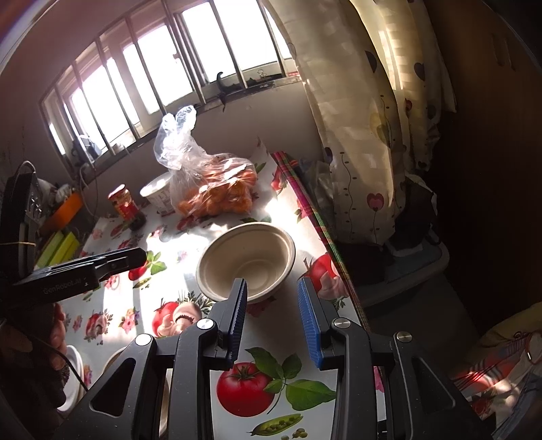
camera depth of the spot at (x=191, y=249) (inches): 15.3
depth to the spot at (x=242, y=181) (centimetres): 41.0
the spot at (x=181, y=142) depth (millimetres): 320
